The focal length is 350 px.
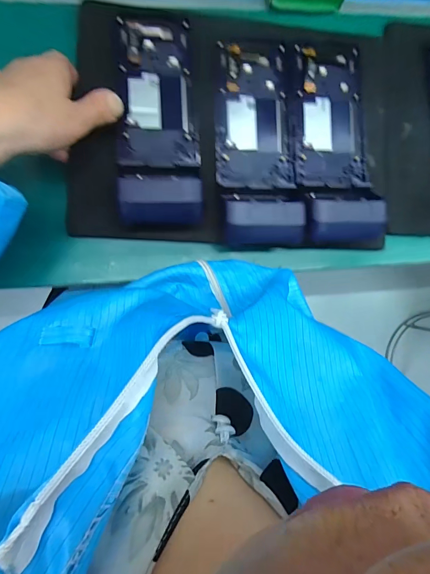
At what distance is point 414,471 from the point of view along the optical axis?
0.22m

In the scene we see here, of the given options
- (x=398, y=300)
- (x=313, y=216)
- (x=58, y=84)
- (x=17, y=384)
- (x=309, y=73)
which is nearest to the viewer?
(x=17, y=384)

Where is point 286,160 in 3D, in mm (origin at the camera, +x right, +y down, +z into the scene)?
(77, -136, 373)

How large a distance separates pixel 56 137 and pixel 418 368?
55.63 inches

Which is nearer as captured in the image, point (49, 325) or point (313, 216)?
point (49, 325)

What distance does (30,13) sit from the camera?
371 mm

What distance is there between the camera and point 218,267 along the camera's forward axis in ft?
1.11

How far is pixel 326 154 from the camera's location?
38.1 cm

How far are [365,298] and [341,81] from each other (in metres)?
1.11

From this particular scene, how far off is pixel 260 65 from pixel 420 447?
38.1cm

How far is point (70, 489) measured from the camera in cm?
13.3

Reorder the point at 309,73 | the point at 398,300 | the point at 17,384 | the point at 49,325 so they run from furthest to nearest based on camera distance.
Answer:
the point at 398,300 → the point at 309,73 → the point at 49,325 → the point at 17,384

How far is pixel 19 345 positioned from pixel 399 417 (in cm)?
26.6

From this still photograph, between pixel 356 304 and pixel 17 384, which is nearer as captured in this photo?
pixel 17 384

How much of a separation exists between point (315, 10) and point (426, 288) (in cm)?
114.2

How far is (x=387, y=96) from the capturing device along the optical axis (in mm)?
396

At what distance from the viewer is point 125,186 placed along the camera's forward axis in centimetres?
30.7

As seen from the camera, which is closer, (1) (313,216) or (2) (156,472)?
(2) (156,472)

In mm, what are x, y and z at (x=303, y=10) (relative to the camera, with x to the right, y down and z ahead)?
(98, -308, 388)

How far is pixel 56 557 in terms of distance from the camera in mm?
126

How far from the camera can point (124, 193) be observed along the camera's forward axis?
0.31 meters

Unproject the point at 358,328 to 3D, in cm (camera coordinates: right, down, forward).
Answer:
(57.5, 16.7, 139.6)

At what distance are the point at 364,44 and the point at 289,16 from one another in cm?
9.2
